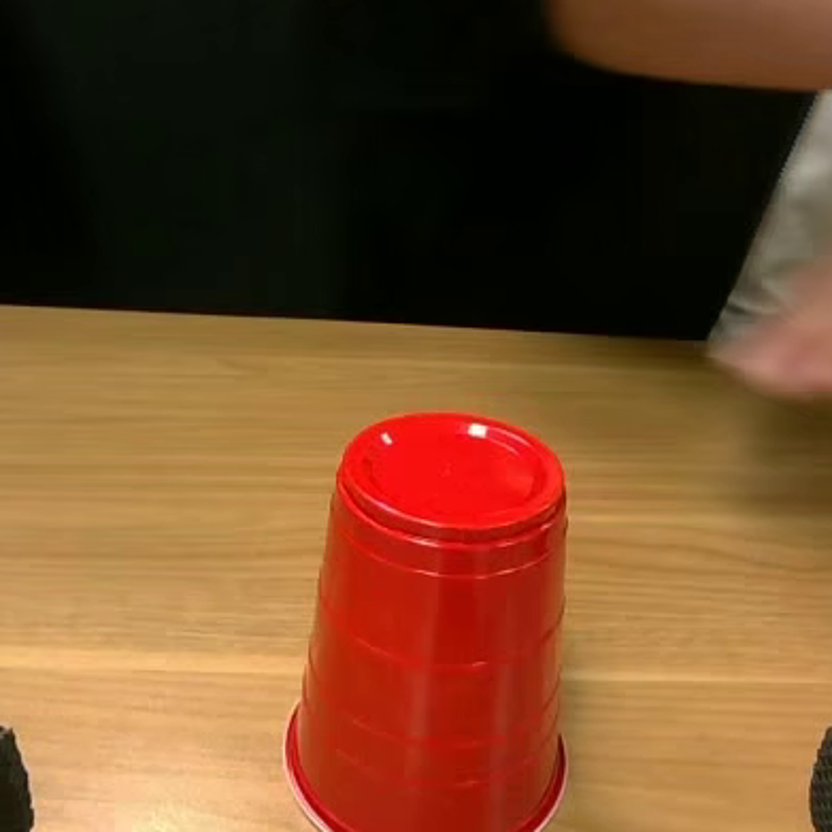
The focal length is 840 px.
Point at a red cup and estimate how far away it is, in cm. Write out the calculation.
Pixel: (426, 754)
Opposite edges: (311, 642), (558, 642)
Size in the image = 558 − 311 = 247 px
Actual size ≈ 7.0 cm
Depth = focal length × actual size ÷ size in the image = 840 × 7.0 ÷ 247 = 23.8 cm
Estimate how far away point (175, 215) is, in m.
0.612
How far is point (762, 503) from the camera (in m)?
0.439
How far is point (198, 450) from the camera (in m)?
0.452
